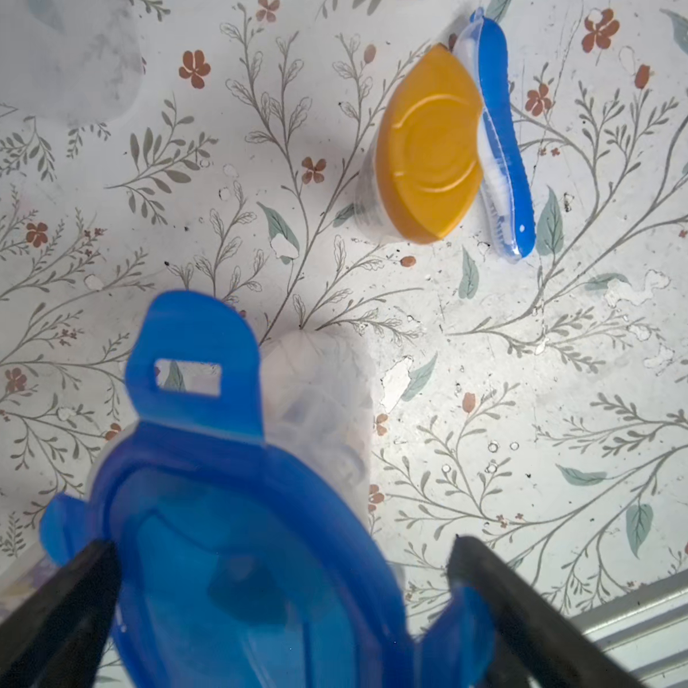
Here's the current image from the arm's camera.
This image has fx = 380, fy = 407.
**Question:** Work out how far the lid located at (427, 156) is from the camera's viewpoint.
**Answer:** 10.1 cm

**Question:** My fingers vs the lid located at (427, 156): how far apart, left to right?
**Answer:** Right 3.5 cm

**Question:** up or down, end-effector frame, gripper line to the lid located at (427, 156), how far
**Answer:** Up 8.3 cm

